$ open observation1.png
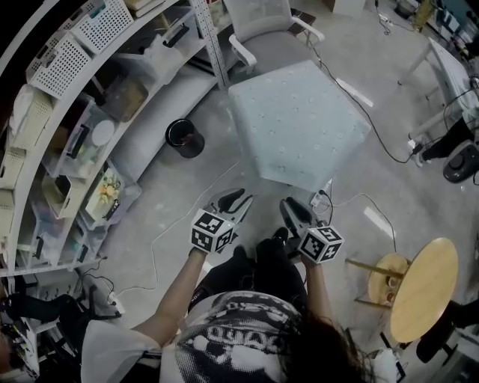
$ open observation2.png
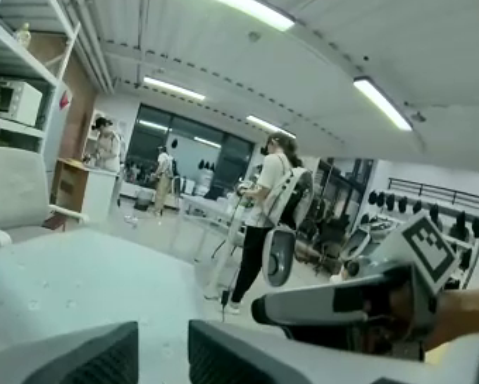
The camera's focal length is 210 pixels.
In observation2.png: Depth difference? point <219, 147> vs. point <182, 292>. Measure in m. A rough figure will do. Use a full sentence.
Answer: From the viewpoint, point <219, 147> is farther than point <182, 292> by approximately 4.5m.
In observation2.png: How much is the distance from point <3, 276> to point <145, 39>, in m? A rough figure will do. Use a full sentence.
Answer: Between point <3, 276> and point <145, 39>, the distance is 3.6m.
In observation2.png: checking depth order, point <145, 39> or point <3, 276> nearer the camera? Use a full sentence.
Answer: Point <145, 39> and point <3, 276> differ in depth, and the closer of them is point <3, 276>.
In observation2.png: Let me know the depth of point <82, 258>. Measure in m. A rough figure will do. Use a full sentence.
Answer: Along the camera's viewing axis, point <82, 258> is 0.5m out.
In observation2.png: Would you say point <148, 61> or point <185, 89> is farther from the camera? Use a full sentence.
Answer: Between point <148, 61> and point <185, 89>, the more distant from the lens is point <185, 89>.
